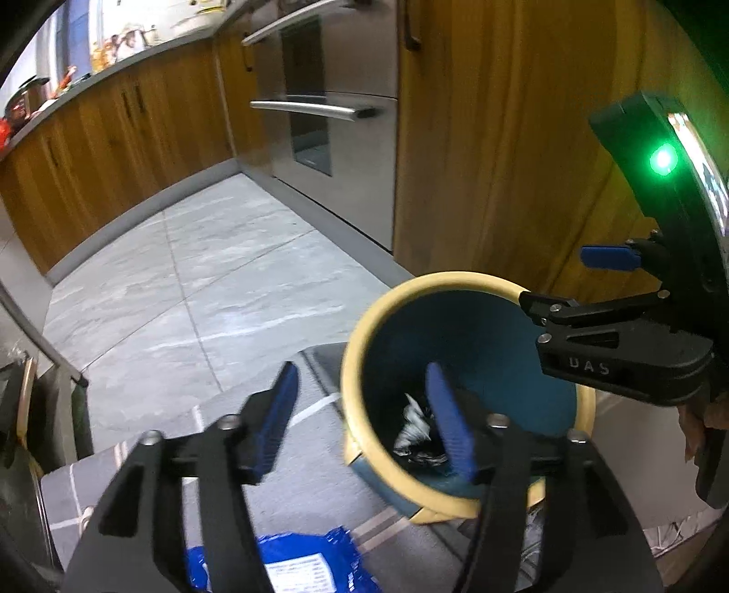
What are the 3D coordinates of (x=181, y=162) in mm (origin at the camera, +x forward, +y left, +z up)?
(984, 827, 630)

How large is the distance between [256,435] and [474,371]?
387 millimetres

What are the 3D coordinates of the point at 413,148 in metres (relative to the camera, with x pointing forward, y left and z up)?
(0.378, -0.080, 0.229)

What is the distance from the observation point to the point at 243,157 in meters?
1.074

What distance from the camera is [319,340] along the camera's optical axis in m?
0.574

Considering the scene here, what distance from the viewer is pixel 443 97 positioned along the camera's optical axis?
0.284 meters

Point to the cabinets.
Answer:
(114,132)

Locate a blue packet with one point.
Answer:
(292, 566)

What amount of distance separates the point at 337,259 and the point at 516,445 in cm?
70.3

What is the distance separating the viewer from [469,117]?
276 mm

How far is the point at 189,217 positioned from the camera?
0.974m

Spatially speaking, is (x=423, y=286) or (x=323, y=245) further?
(x=323, y=245)

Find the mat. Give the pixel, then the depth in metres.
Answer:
(301, 479), 0.199 metres

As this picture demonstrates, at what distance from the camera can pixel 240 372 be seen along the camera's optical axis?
52.3 centimetres

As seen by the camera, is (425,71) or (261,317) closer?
(425,71)

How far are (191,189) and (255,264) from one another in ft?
2.538

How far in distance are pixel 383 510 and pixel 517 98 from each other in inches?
16.56

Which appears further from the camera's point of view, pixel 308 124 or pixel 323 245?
pixel 323 245

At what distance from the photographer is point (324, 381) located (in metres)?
0.263

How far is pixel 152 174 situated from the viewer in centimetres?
91.5
